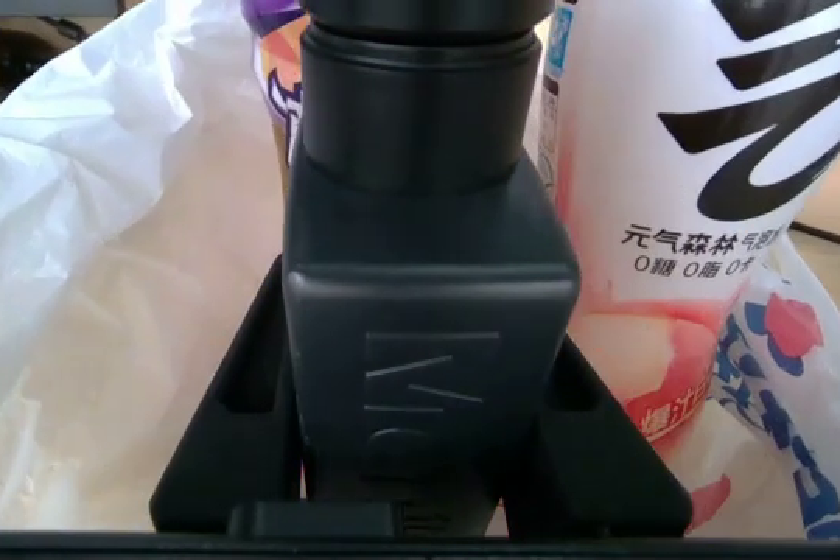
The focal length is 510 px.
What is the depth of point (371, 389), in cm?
6.7
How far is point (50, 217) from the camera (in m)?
0.12
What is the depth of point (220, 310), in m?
0.18
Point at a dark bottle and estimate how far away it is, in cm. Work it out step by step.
Location: (430, 265)
Edges: (283, 267), (576, 267)
Size in the image = 576 - 283 = 293 px
Physical size ~ 3.4 cm
Distance from the camera = focal length * physical size / size in the image = 510 * 3.4 / 293 = 5.9 cm
